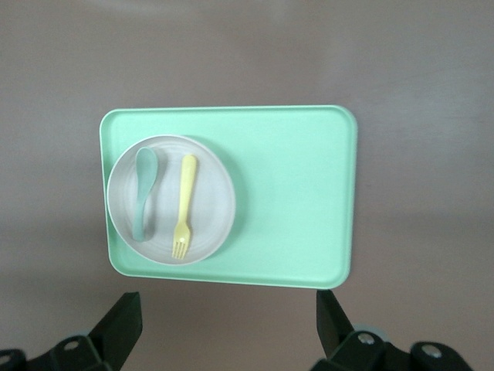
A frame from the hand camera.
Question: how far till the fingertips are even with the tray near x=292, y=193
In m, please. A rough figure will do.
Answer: The tray near x=292, y=193: 0.28 m.

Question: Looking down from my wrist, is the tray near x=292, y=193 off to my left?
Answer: No.

